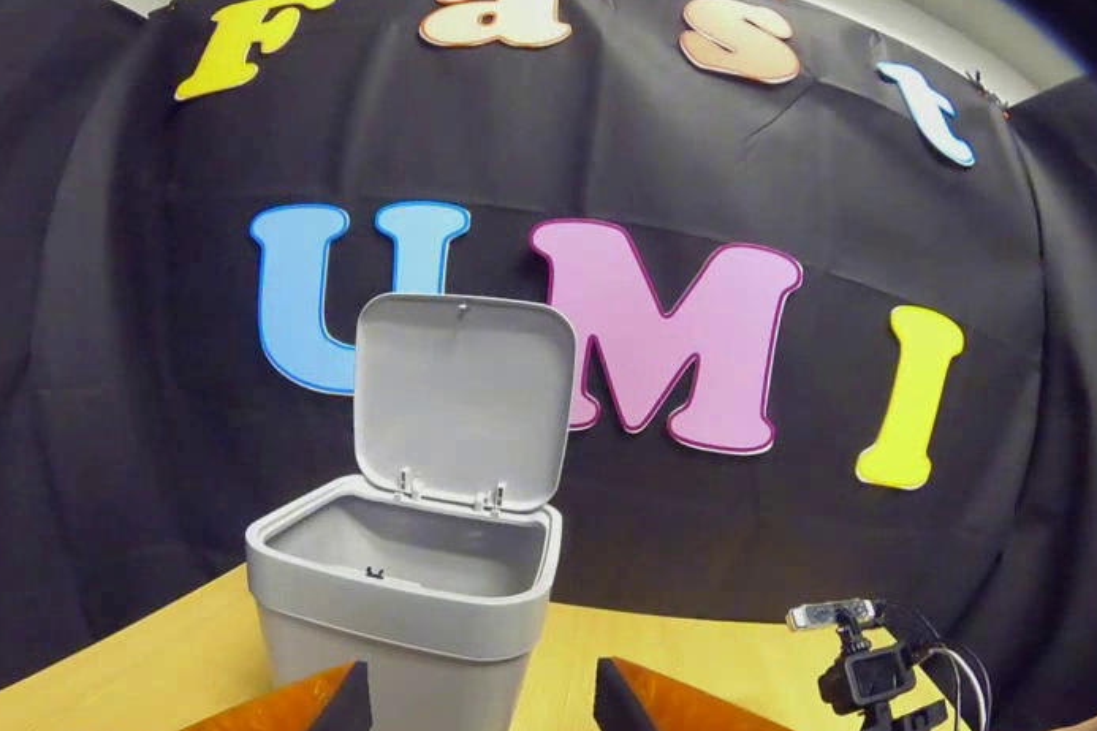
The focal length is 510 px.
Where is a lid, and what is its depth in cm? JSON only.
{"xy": [463, 358], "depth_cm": 42.9}
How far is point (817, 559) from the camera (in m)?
0.645
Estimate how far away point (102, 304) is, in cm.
68.7
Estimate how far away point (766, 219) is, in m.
0.538
